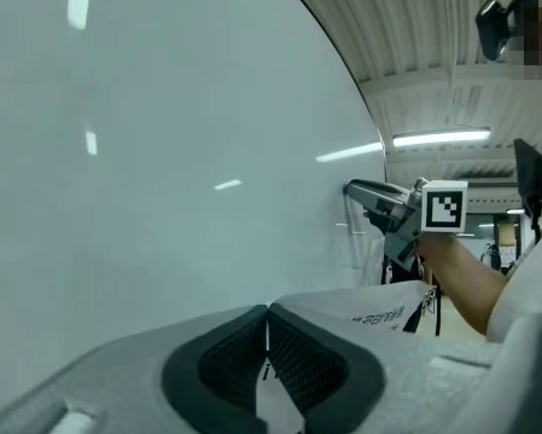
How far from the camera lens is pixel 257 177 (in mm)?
163

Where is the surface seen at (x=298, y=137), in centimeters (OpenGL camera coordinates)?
(3.5, 10.0, -21.7)

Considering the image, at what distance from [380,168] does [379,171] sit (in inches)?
1.45

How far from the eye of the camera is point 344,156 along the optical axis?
0.339 m

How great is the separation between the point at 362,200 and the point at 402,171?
399.8 cm

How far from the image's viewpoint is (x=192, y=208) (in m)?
0.117

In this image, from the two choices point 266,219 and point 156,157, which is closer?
point 156,157

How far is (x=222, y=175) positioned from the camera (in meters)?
0.135

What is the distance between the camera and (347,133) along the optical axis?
36.4 centimetres

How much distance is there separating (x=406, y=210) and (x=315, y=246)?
0.159 meters

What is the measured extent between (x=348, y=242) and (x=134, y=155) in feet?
1.154

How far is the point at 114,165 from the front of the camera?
8.1 centimetres

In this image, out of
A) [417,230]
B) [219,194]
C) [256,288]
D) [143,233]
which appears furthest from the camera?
[417,230]

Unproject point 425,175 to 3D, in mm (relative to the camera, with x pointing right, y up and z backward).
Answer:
(3246, 878, -3132)

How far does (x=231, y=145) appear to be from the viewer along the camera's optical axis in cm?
14.2

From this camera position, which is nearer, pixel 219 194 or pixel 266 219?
pixel 219 194

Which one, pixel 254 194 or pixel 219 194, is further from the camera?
pixel 254 194

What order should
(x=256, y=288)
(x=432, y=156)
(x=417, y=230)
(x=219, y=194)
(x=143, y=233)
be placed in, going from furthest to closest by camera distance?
(x=432, y=156) → (x=417, y=230) → (x=256, y=288) → (x=219, y=194) → (x=143, y=233)

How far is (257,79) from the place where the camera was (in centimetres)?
16.5

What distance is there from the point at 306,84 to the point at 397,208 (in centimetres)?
24.0

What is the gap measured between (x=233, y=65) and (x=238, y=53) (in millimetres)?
21

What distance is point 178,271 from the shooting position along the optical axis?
108 mm

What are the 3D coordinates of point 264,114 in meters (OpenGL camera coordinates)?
(-0.006, 0.105, -0.172)
